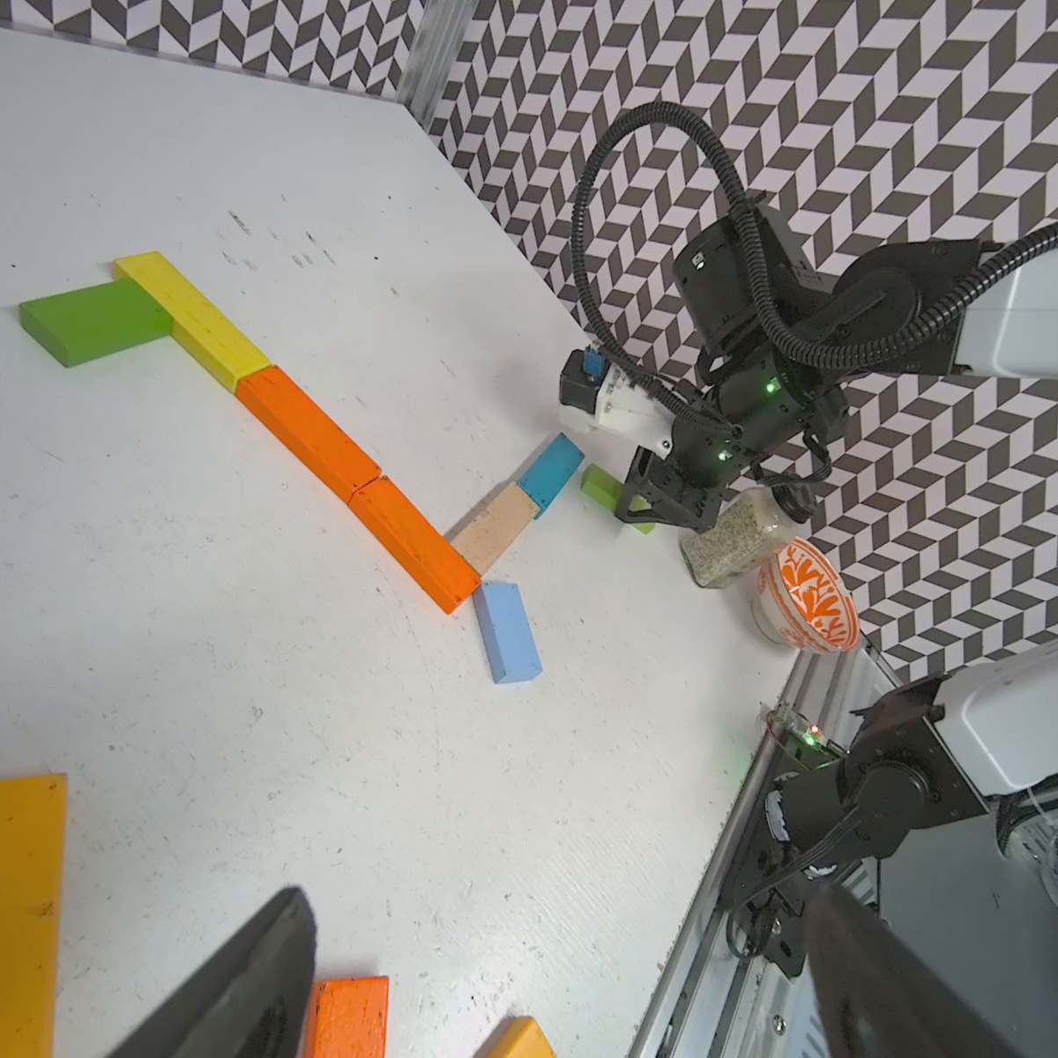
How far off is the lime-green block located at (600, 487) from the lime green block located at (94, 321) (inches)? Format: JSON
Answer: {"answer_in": 14.3}
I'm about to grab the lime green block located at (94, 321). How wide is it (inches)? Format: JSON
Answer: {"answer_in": 1.5}
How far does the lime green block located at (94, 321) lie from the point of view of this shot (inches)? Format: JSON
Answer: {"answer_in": 12.2}
